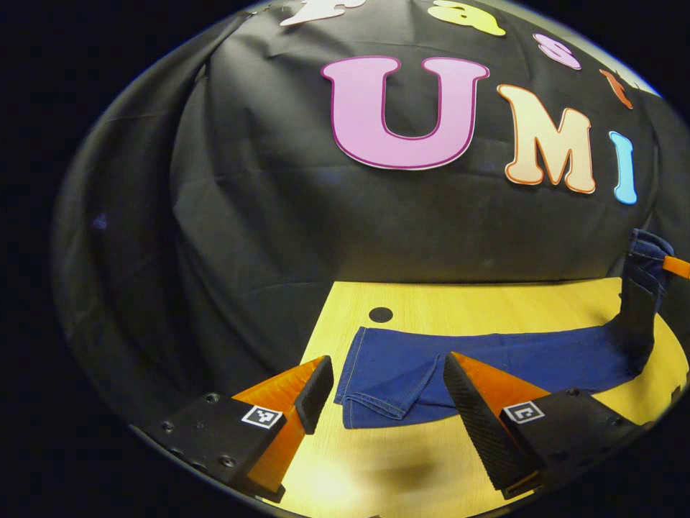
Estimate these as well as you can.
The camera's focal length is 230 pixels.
the spot at pixel x=546, y=281 distance from viewpoint	19.6in
closer: the spot at pixel x=343, y=137 or the spot at pixel x=213, y=329	the spot at pixel x=343, y=137
camera-to-spot at pixel x=490, y=169 distance	14.5in
the spot at pixel x=488, y=134 camera depth	13.1in
